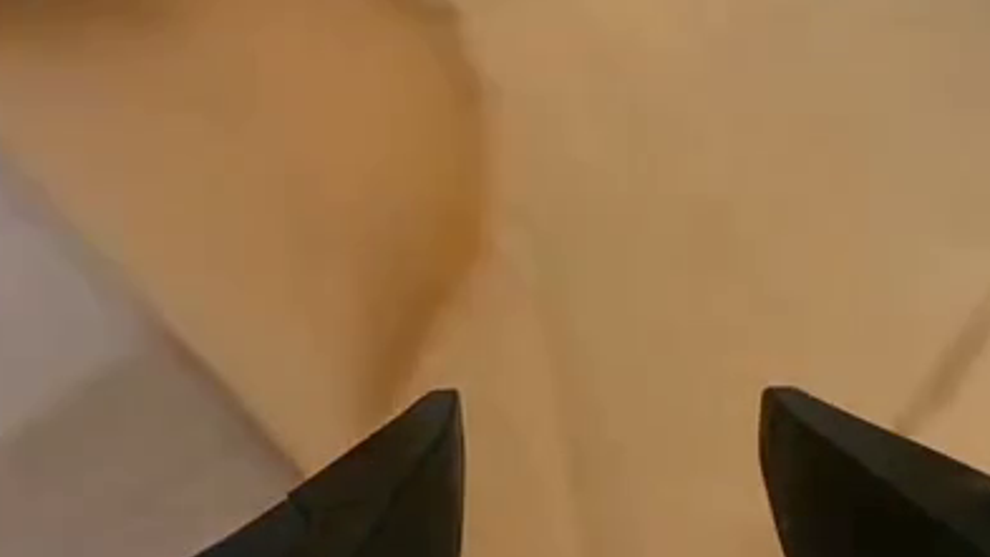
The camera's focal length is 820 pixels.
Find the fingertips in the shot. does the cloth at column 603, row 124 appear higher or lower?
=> higher
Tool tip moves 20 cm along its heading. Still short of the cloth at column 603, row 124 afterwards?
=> nope
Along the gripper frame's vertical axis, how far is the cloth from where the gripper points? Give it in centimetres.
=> 2.1 cm up
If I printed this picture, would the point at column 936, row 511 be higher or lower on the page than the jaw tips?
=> lower
